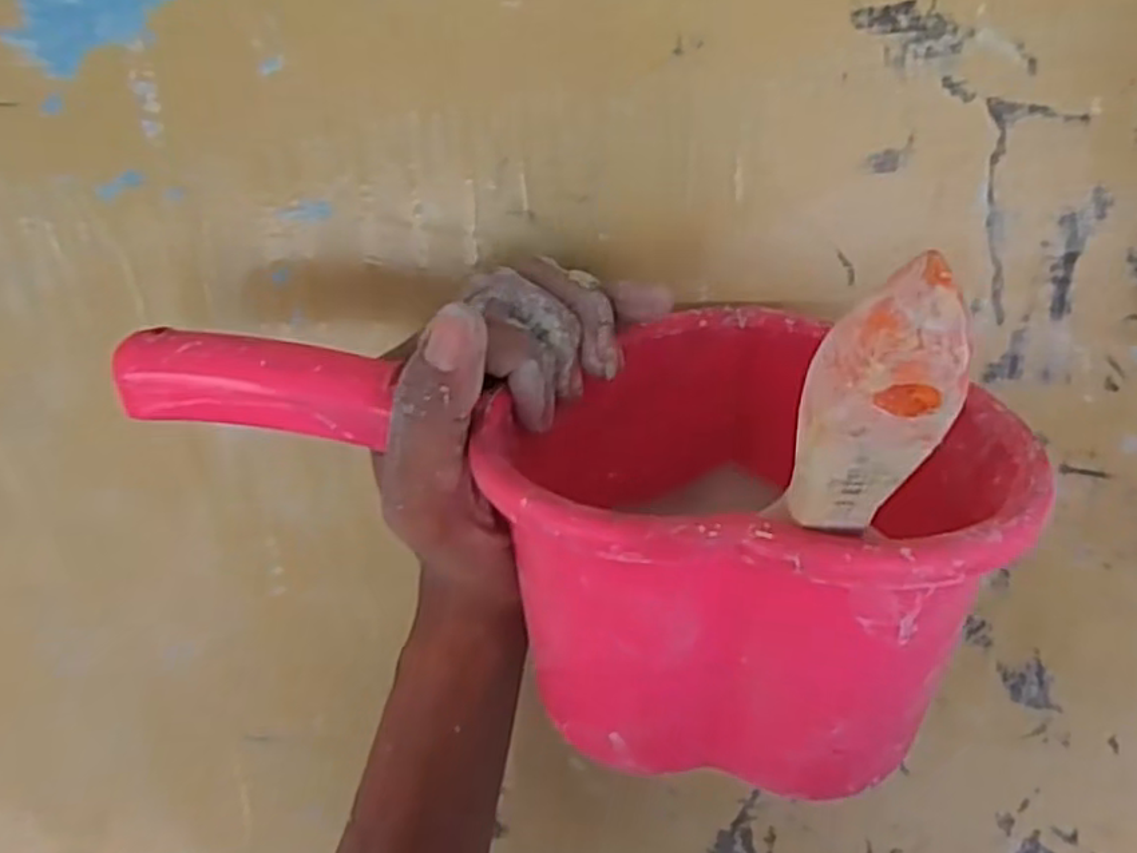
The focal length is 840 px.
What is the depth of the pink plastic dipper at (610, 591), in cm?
28.0
